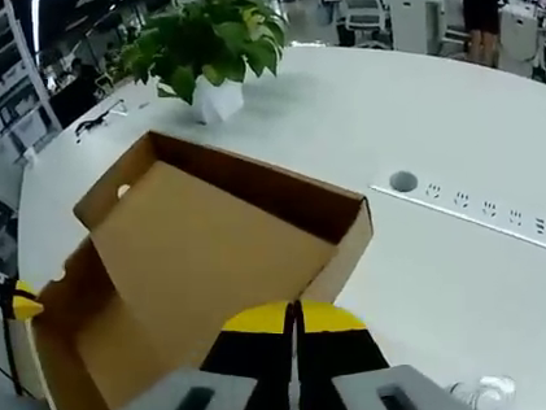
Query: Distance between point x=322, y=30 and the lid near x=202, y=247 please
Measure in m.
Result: 4.752
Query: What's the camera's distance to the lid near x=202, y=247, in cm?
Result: 21.5
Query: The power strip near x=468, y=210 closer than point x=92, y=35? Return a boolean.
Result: True
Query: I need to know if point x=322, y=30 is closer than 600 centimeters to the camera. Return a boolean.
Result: True
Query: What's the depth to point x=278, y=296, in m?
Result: 0.163
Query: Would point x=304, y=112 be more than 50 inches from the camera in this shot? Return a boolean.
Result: False
